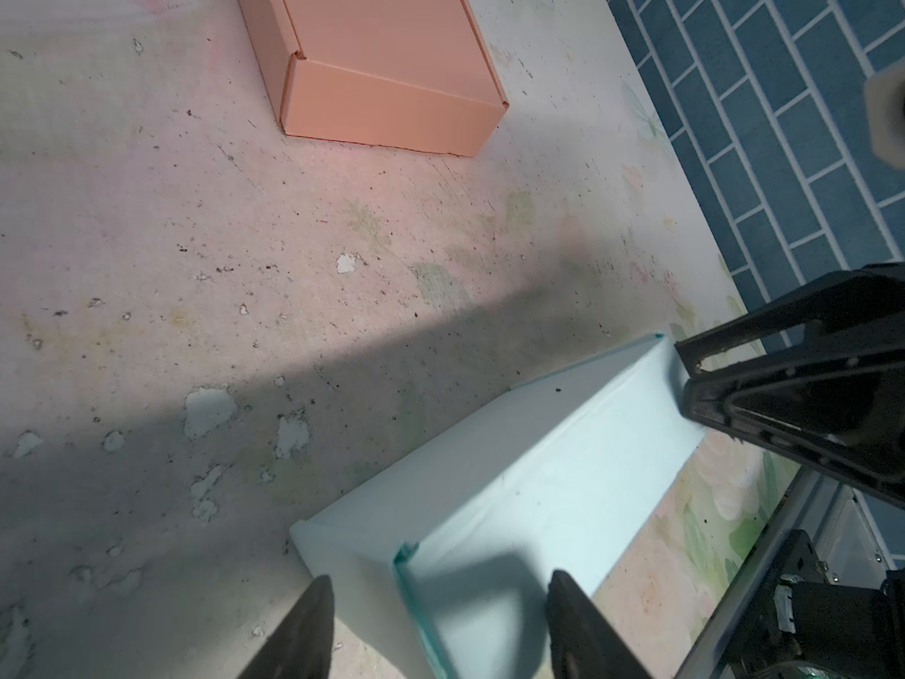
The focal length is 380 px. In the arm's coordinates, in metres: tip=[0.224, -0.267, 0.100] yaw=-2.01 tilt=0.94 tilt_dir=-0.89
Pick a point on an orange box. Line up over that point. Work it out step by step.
Orange box: at (378, 72)
Going straight down, the gripper lands at: (433, 592)
Gap right in the picture: about -0.006 m
Gap up in the picture: about 0.231 m
Picture right, in the arm's axes = (cos(yaw), sin(yaw)) = (cos(-2.01), sin(-2.01)) = (-0.425, -0.905)
Picture up, in the arm's axes = (-sin(yaw), cos(yaw)) = (0.905, -0.425)
Move = gap right * picture right + gap up * picture up = -0.006 * (-0.425, -0.905) + 0.231 * (0.905, -0.425) = (0.212, -0.093) m
Target = tip + move = (0.224, -0.267) + (0.212, -0.093) = (0.436, -0.360) m
Distance to move = sqrt(0.212^2 + (-0.093)^2) = 0.232 m
Lined up before the move (within 0.02 m)? 0.232 >= 0.02, so no
